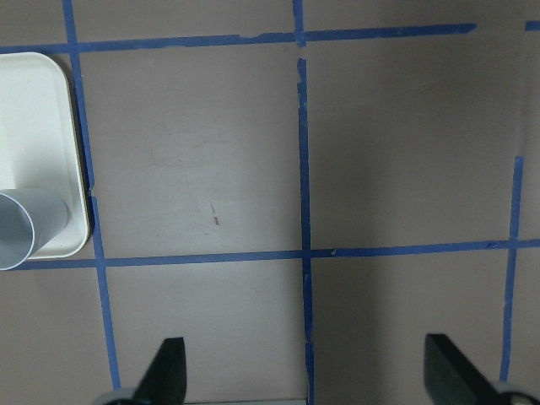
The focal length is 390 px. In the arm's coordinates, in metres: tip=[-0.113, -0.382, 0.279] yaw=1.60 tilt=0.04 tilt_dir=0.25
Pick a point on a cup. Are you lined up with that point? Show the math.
Cup: pixel (32, 213)
Going straight down, the gripper lands at: (282, 215)
Error right in the picture: about -0.238 m
Error up in the picture: about 0.022 m
Picture right, in the arm's axes = (cos(yaw), sin(yaw)) = (cos(1.60), sin(1.60)) = (-0.029, 1.000)
Picture up, in the arm's axes = (-sin(yaw), cos(yaw)) = (-1.000, -0.029)
Move = error right * picture right + error up * picture up = -0.238 * (-0.029, 1.000) + 0.022 * (-1.000, -0.029) = (-0.015, -0.239) m
Goal = tip + move = (-0.113, -0.382) + (-0.015, -0.239) = (-0.128, -0.621) m
Distance to move = sqrt((-0.015)^2 + (-0.239)^2) = 0.239 m
Lined up (within 0.02 m)? 0.239 >= 0.02, so no
